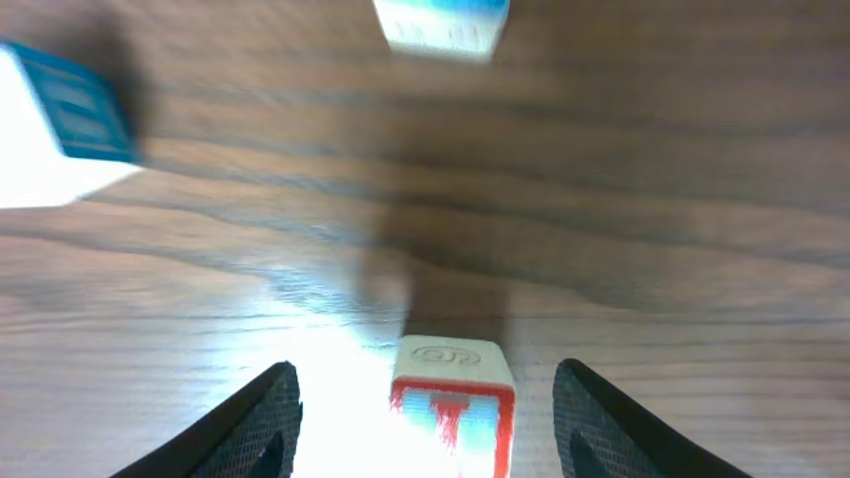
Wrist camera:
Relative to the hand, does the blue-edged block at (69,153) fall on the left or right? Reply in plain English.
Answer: Relative to my fingers, the blue-edged block at (69,153) is on my left.
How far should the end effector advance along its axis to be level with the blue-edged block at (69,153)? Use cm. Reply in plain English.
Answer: The remaining forward travel before the fingers are even with the blue-edged block at (69,153) is 3 centimetres.
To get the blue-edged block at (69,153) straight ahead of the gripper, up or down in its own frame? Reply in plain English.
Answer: For pointing at the blue-edged block at (69,153), the required vertical shift in the end effector's frame is up.
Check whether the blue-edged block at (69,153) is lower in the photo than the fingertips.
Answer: No.
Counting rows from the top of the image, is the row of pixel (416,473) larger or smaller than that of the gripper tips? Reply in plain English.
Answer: The row number is larger for pixel (416,473).
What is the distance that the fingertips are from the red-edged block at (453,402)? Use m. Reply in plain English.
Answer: Straight-line range from the fingertips to the red-edged block at (453,402): 0.01 metres.
